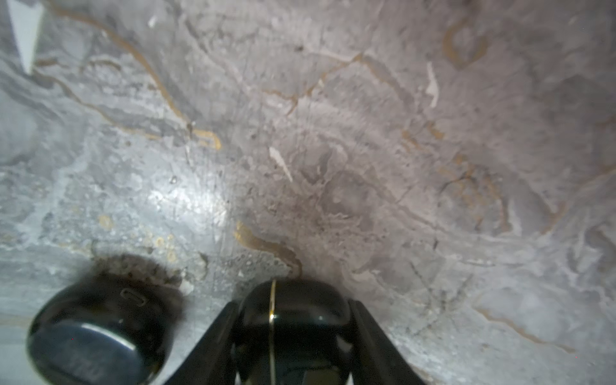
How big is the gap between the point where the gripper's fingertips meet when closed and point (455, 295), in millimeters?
72

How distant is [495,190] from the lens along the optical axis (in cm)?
8.2

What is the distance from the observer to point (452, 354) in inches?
4.24

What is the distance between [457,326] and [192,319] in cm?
12.4

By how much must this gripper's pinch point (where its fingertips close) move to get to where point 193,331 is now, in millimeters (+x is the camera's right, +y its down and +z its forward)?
(-48, 11, 5)

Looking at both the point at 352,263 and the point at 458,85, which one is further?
the point at 352,263

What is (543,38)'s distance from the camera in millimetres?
67

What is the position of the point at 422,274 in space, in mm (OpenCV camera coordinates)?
(55, 34, 93)

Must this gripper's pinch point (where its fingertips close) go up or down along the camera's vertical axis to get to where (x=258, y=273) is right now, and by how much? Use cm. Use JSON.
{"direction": "up", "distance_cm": 1.7}

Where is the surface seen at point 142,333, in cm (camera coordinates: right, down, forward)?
(-5.7, 5.0, 8.0)

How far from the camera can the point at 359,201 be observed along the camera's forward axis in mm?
82

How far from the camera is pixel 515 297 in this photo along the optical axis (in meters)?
0.10

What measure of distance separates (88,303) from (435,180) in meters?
0.13

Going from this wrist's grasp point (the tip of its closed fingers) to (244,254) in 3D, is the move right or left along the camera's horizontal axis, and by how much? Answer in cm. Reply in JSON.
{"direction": "left", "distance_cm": 2.1}

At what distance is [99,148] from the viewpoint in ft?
0.24

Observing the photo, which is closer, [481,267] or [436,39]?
[436,39]

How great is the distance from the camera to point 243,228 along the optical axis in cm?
8.4

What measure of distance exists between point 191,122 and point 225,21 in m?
0.03

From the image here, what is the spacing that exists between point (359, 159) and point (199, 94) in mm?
57

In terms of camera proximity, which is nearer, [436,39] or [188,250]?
[436,39]

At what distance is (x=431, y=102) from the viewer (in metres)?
0.07

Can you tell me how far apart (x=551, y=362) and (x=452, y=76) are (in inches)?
5.80

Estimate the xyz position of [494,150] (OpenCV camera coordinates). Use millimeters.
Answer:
(72, -13, 77)

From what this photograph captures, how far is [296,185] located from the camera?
0.08 metres
